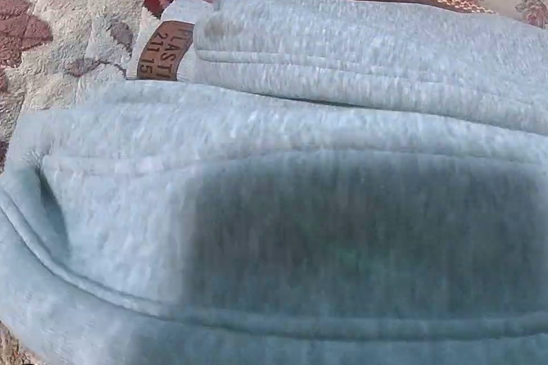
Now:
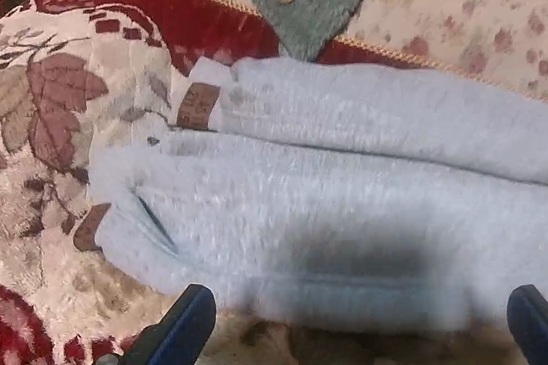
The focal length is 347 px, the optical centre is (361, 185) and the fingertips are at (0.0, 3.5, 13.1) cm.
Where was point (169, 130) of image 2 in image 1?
[119, 82]
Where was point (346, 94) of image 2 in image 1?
[382, 28]
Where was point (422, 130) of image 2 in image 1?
[502, 85]
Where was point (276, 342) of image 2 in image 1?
out of view
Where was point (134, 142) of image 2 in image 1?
[78, 103]
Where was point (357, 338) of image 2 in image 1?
out of view
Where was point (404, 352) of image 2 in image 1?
out of view
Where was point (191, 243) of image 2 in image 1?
[93, 246]
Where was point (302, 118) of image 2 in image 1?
[313, 58]
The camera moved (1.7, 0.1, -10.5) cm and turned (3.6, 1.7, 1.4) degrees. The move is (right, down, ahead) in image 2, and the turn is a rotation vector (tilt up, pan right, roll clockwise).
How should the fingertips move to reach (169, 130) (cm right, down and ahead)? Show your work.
In image 1: (119, 82)
Lens distortion: too large to triangulate
Depth by eye ≈ 30.1 cm
Right of the camera ≈ -19.0 cm
Down from the camera ≈ -5.4 cm
From the fingertips = (right, down, depth) − fingertips = (-19.0, -5.4, 30.1) − (0.0, 3.5, 13.1) = (-19.0, -8.9, 17.0) cm
If I closed now, would that point be between the fingertips? no
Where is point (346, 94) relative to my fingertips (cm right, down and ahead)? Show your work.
In image 1: (382, 28)
Lens distortion: too large to triangulate
Depth by eye ≈ 29.0 cm
Right of the camera ≈ -1.3 cm
Down from the camera ≈ -7.9 cm
From the fingertips = (right, down, depth) − fingertips = (-1.3, -7.9, 29.0) − (0.0, 3.5, 13.1) = (-1.3, -11.4, 15.9) cm
If I closed now, would that point be between the fingertips? no
